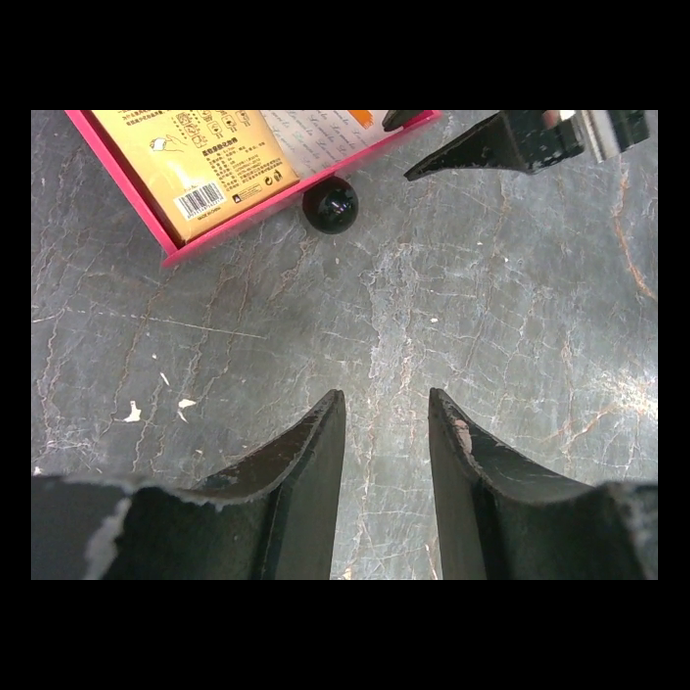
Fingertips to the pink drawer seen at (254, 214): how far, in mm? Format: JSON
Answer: {"estimate_mm": 112}
